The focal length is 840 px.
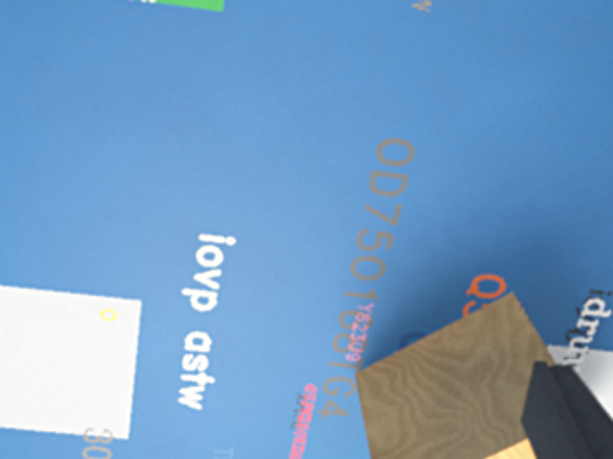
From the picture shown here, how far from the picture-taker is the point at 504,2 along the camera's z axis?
203 millimetres

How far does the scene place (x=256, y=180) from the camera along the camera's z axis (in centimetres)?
22.0

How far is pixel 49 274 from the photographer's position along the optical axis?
0.230 m

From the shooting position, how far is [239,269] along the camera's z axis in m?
0.233

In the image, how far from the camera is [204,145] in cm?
21.4

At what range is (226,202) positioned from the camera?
0.731 ft

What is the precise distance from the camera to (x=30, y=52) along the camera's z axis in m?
0.200

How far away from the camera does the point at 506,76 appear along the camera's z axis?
21.2cm

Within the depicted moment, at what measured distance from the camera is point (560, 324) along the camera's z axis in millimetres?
250
